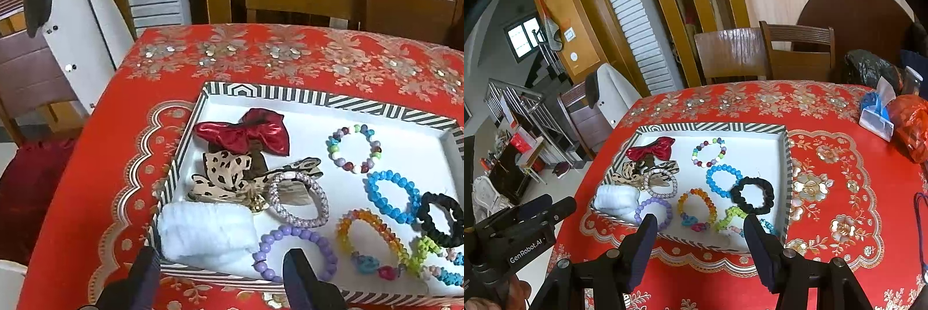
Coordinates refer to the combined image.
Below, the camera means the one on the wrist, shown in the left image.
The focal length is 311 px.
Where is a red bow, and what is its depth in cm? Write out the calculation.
Position in the image: (249, 135)
Edge pixels: (194, 128), (287, 132)
Size in pixels = √((287 − 194)² + (132 − 128)²) = 93 px
Real size ≈ 10.0 cm
Depth = focal length × real size ÷ size in pixels = 311 × 10.0 ÷ 93 = 33.4 cm
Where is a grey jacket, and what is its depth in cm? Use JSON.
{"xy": [72, 4], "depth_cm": 60.4}
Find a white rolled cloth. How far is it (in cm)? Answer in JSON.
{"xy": [203, 231], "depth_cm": 24.2}
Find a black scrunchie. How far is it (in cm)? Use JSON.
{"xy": [456, 229], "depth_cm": 24.8}
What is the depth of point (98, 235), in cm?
28.7
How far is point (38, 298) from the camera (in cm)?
24.9
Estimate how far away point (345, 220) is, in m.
0.272
